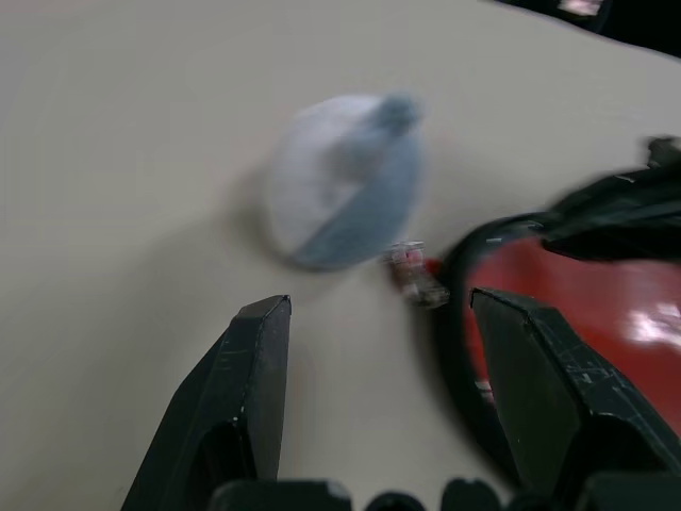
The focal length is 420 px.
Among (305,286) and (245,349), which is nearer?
(245,349)

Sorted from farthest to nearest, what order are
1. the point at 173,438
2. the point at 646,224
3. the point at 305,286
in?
the point at 305,286 → the point at 646,224 → the point at 173,438

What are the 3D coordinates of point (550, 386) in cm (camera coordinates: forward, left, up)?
(6.7, -3.4, -2.1)

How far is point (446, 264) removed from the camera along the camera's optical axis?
20.4 cm

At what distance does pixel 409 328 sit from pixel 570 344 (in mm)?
122

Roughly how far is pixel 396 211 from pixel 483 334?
8.6 centimetres

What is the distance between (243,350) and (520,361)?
50 millimetres

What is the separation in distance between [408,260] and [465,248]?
29mm

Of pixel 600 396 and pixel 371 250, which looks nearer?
pixel 600 396

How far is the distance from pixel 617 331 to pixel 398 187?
0.131m

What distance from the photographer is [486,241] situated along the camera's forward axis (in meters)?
0.209

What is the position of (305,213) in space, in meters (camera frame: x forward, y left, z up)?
(0.172, 0.014, 0.018)

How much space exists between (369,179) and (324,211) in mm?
23

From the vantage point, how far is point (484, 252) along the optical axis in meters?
0.205

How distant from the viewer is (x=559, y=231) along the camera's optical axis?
156mm

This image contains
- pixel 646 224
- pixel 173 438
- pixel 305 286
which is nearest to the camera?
pixel 173 438

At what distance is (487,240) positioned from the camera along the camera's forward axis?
21.0 cm

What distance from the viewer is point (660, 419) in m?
0.060

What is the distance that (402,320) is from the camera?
194 mm

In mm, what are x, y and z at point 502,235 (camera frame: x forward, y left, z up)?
(213, -83, 11)

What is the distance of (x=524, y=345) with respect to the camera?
0.250 feet

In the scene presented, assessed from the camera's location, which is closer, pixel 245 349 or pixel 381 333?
pixel 245 349

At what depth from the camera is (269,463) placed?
7.2 centimetres
